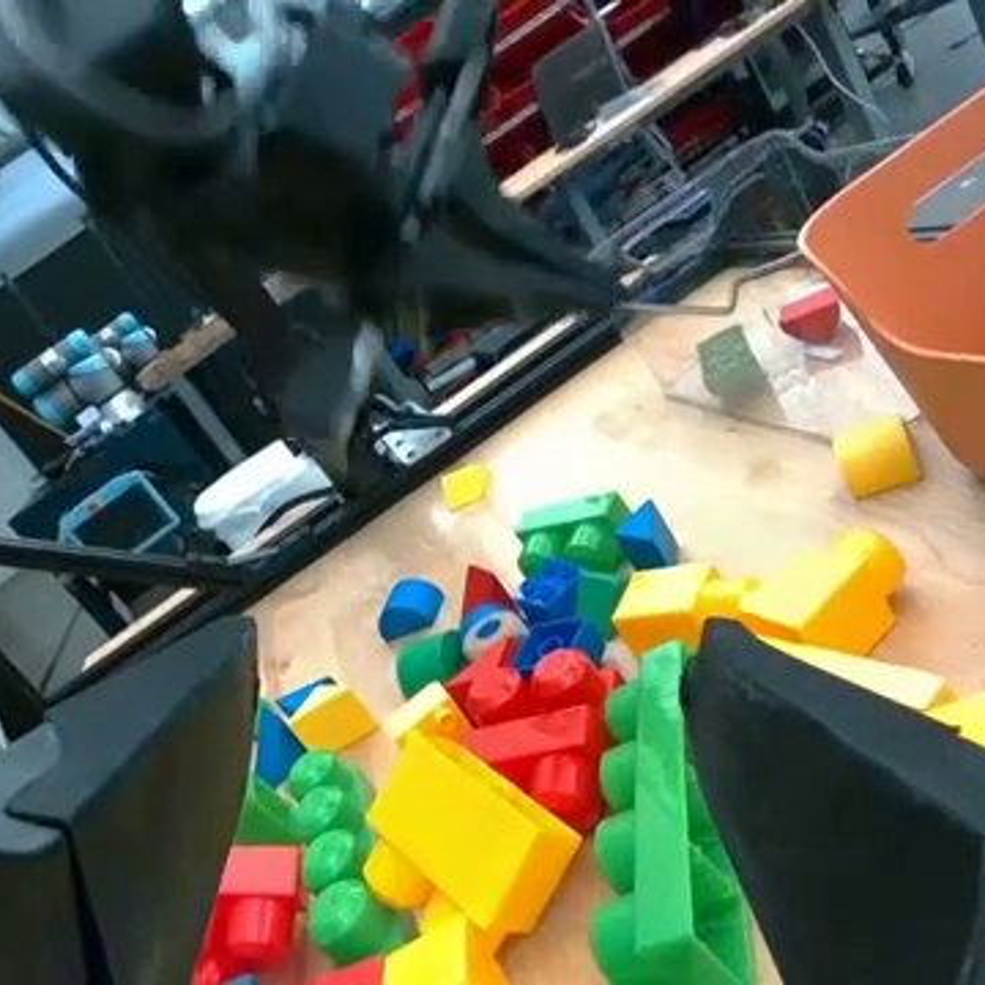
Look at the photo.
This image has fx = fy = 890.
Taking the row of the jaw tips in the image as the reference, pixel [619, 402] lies above it.
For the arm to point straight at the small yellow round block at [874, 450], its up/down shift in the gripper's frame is 2.4 inches down.
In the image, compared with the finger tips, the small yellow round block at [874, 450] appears higher.
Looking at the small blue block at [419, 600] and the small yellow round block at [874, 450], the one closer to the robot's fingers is the small yellow round block.
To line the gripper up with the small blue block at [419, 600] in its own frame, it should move 0.1 inches right and 7.8 inches down.
